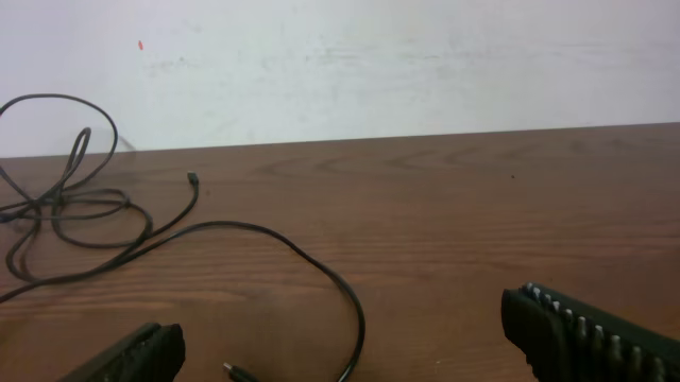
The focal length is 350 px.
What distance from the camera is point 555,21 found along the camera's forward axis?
1.878ft

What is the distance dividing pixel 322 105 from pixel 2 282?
0.454 metres

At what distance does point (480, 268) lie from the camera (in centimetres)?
34.2

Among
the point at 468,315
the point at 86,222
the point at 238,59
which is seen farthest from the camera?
the point at 238,59

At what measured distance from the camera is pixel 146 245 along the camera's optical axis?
1.224ft

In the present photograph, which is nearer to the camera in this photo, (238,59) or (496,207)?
(496,207)

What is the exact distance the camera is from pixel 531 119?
654 mm

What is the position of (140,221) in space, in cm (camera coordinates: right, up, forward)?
(-24.3, -3.5, 41.1)

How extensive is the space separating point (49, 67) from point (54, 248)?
12.10 inches

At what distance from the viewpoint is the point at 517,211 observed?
42.3cm

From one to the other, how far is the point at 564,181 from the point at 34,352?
24.10 inches

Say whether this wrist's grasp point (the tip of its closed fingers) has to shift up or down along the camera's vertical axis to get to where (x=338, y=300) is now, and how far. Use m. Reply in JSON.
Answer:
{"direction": "down", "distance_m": 0.064}

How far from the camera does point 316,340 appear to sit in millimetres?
275

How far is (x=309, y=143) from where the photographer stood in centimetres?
60.0

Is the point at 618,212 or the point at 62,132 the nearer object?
the point at 618,212

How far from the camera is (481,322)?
289mm

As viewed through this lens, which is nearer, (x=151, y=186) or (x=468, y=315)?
(x=468, y=315)

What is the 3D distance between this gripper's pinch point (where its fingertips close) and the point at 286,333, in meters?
0.207

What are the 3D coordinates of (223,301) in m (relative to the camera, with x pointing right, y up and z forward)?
(-0.107, -0.099, 0.308)

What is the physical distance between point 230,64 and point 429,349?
48.5 centimetres

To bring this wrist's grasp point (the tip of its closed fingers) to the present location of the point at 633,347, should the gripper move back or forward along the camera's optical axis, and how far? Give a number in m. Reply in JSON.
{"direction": "back", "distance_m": 0.035}

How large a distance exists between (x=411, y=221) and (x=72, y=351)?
33.7cm

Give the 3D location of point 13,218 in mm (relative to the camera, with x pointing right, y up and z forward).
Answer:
(-398, -31, 412)

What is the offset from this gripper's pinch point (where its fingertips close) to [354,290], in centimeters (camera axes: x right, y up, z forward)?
(1.1, -5.7, 22.4)

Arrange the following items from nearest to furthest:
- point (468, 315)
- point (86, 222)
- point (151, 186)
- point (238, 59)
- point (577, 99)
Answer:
point (468, 315)
point (86, 222)
point (151, 186)
point (238, 59)
point (577, 99)

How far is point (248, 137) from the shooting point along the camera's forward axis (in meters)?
0.596

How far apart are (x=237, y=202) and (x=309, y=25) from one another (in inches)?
11.49
